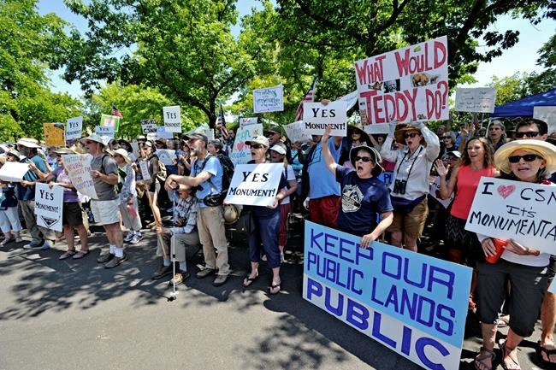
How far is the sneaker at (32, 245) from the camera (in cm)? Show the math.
Opposite edges: (23, 245), (43, 242)
True size across the view ≈ 33.3 cm
Size in pixels = √((43 - 23)² + (245 - 242)²) = 20 px
Focal length ≈ 260 px
Distance = focal length × true size / size in pixels = 260 × 33.3 / 20 = 432.9 cm
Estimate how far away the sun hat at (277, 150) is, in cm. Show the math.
Opposite edges: (270, 147), (286, 153)
True size across the view ≈ 21.8 cm
Size in pixels = √((286 - 270)² + (153 - 147)²) = 17 px
Distance = focal length × true size / size in pixels = 260 × 21.8 / 17 = 333.4 cm
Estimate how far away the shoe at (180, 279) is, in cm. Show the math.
Opposite edges: (170, 286), (186, 271)
True size across the view ≈ 26.6 cm
Size in pixels = √((186 - 170)² + (286 - 271)²) = 22 px
Distance = focal length × true size / size in pixels = 260 × 26.6 / 22 = 314.4 cm
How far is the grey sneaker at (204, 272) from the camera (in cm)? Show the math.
Opposite edges: (196, 276), (216, 269)
True size across the view ≈ 26.9 cm
Size in pixels = √((216 - 196)² + (276 - 269)²) = 21 px
Distance = focal length × true size / size in pixels = 260 × 26.9 / 21 = 333.0 cm
